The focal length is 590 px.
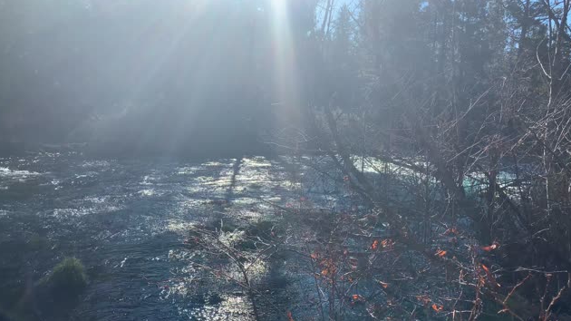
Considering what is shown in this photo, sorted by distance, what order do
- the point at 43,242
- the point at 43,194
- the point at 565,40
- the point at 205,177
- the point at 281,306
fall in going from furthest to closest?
the point at 205,177
the point at 43,194
the point at 43,242
the point at 281,306
the point at 565,40

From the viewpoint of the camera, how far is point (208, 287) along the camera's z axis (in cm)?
825

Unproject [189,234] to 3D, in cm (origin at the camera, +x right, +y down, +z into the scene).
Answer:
(-176, 136, 1089)

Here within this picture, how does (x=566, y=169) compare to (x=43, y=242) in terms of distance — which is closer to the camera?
(x=566, y=169)

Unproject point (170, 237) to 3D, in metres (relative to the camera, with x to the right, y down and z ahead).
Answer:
(-2.15, 1.43, 11.08)

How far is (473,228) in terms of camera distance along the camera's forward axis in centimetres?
707

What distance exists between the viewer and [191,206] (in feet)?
46.2

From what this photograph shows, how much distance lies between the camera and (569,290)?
5672 mm

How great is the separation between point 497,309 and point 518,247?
0.73 meters

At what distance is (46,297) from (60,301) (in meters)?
0.23

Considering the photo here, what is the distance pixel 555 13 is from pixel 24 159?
2063cm

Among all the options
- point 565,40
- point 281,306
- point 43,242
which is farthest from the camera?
point 43,242

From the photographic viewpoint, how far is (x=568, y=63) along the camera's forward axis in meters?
6.48

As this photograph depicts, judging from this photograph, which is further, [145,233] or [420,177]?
[145,233]

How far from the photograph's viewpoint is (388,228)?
741 centimetres

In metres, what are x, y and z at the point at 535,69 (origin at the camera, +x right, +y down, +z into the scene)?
(3.02, -1.10, 7.14)

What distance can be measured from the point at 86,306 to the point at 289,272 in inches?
115

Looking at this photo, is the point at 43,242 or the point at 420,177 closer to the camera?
the point at 420,177

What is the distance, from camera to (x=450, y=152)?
21.1 feet

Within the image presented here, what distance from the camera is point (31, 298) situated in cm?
787

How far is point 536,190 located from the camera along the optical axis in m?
6.12

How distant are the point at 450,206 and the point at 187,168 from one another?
16029mm

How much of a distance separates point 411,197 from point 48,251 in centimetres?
612
